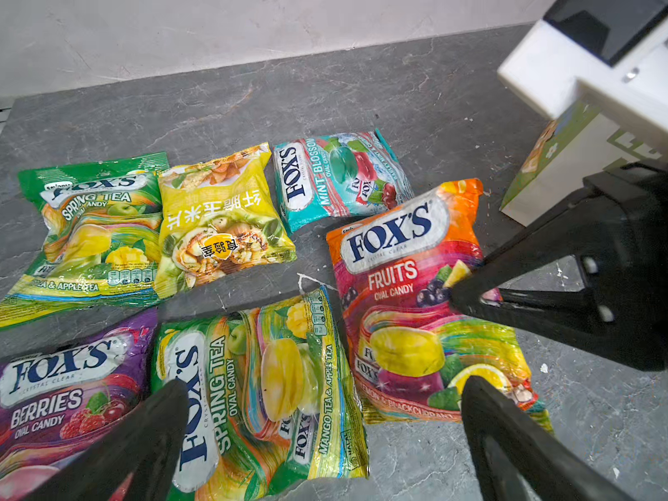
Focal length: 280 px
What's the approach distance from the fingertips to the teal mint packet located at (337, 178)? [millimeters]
232
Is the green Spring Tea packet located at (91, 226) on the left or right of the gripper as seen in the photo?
left
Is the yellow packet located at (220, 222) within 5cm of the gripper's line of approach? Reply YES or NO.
NO
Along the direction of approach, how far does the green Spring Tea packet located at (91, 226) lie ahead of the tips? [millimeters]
172
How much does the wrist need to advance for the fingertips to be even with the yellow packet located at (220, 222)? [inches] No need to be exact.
7
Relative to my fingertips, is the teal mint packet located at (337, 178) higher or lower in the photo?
higher
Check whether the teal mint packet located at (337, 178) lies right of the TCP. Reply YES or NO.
YES
